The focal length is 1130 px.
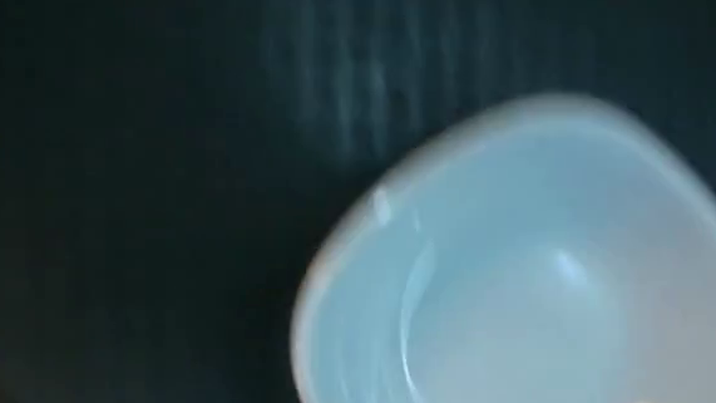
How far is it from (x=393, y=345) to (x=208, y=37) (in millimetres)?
99

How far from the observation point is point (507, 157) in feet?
1.02

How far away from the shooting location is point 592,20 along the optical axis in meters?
0.34

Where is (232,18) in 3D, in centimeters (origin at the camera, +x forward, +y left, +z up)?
(31.7, 3.4, 5.0)

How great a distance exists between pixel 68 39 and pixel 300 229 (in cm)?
8.0

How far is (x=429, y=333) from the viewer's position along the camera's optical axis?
32.2 cm

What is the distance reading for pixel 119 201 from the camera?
0.31 metres

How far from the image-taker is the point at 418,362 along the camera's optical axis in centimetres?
32.2

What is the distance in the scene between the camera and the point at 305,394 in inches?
12.19

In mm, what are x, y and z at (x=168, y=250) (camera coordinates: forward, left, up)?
(312, 52, -13)

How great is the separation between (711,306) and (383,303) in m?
0.10

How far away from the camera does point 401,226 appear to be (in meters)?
0.32

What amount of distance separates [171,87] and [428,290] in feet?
0.30

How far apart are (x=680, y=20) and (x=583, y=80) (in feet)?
0.12

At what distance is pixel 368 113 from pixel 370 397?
0.08 m

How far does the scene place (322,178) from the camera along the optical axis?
32.1cm

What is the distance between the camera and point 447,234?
31.6cm

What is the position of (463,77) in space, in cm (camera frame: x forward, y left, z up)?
(33.0, -3.0, 3.6)
